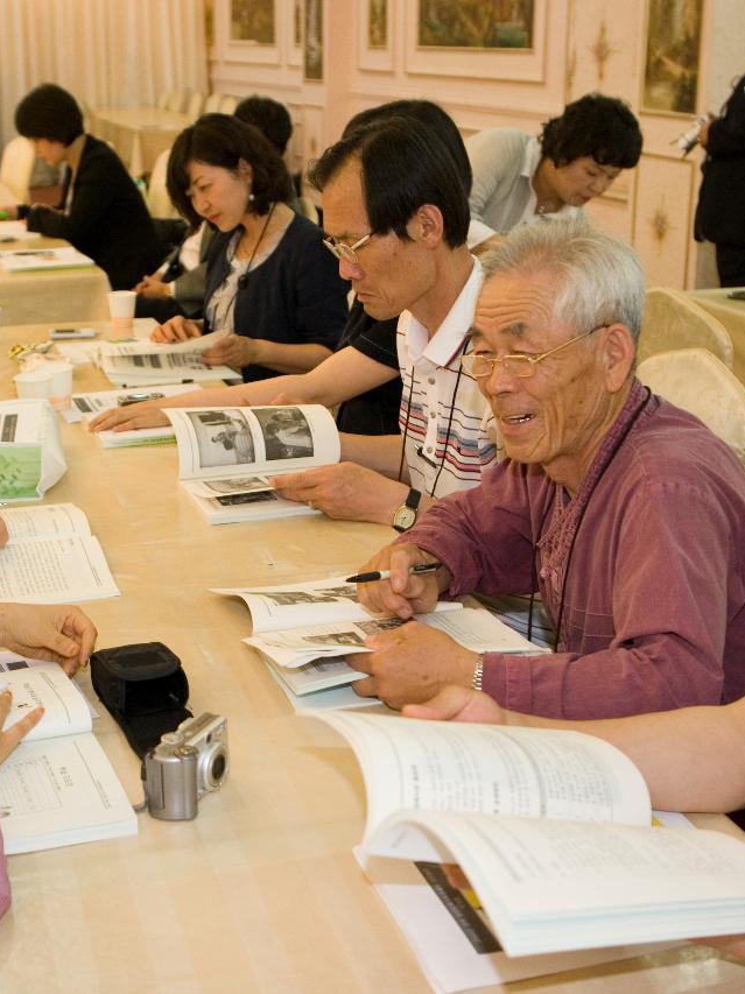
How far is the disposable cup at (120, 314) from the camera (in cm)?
365.0
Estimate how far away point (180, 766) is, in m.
1.277
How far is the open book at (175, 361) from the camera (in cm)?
324.2
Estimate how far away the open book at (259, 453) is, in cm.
245.3
